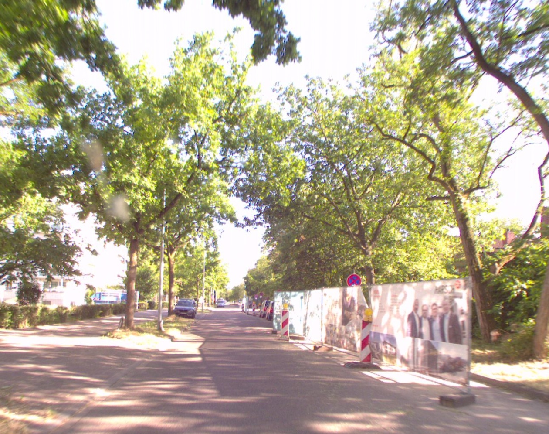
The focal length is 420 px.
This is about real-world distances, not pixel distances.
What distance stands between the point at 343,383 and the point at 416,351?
5.06ft

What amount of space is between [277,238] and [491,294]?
25.1 metres

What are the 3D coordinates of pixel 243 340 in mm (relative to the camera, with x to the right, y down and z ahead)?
(-1208, 4636, 15642)

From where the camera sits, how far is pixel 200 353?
11.7 m

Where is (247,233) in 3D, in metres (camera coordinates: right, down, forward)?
(-1.45, 0.86, 21.99)

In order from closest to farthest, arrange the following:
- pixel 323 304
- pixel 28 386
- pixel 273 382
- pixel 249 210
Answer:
1. pixel 28 386
2. pixel 273 382
3. pixel 323 304
4. pixel 249 210

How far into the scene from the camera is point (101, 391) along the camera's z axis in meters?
6.43

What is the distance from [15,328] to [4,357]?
8842 mm

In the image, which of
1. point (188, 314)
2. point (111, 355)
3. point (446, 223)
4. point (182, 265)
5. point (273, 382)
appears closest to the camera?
point (273, 382)

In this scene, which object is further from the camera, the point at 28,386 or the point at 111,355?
the point at 111,355

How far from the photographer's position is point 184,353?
11.5m

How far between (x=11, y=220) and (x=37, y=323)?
7.44m

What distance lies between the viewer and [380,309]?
961cm

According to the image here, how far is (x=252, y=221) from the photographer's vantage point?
21.6 metres

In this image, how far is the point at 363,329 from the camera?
10.1 metres

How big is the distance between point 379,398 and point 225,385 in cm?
265

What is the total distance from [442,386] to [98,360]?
7.38 metres

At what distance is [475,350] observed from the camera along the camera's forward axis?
12.5 meters

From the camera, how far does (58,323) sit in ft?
64.9

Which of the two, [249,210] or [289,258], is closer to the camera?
[249,210]

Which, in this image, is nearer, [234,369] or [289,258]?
[234,369]

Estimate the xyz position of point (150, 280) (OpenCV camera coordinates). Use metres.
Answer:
(-15.56, 7.71, 50.77)

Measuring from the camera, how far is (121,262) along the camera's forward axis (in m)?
69.0
